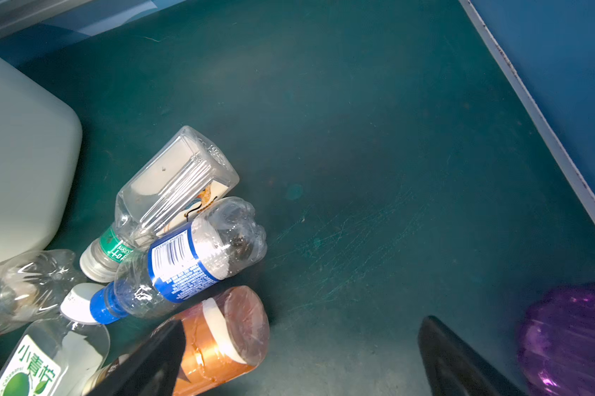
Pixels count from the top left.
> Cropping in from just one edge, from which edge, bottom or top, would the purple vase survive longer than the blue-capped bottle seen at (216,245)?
top
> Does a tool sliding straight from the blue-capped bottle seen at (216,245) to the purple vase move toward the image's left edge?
no
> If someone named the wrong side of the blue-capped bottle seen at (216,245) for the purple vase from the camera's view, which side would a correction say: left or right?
right
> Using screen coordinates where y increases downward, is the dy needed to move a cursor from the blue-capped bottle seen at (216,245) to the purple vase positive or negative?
positive
